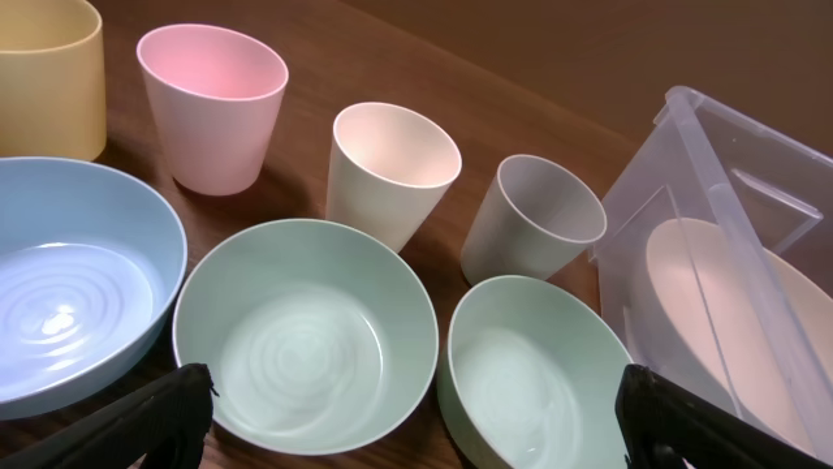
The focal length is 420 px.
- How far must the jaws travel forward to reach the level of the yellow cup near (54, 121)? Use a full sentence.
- The yellow cup near (54, 121) lies ahead of the gripper tips, along the gripper axis, by 15.3 centimeters.
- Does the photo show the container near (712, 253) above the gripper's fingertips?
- Yes.
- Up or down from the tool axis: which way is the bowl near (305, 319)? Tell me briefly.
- Move the gripper down.
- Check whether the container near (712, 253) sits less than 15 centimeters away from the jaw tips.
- No
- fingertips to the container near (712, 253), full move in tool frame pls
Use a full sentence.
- It's 16.4 centimeters to the right, 3.9 centimeters down and 13.4 centimeters forward in the gripper's frame.
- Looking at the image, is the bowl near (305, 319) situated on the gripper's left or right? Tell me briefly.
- The bowl near (305, 319) lies to the gripper's left.
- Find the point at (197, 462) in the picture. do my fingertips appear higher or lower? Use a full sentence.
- In the picture, the fingertips appear higher than the point at (197, 462).
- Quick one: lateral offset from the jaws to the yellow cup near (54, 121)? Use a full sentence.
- Lining my fingers up with the yellow cup near (54, 121) takes a sideways move of 19.2 centimeters to the left.
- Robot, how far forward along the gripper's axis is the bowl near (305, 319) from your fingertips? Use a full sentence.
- The forward distance from the fingertips along the approach axis to the bowl near (305, 319) is 12.5 centimeters.
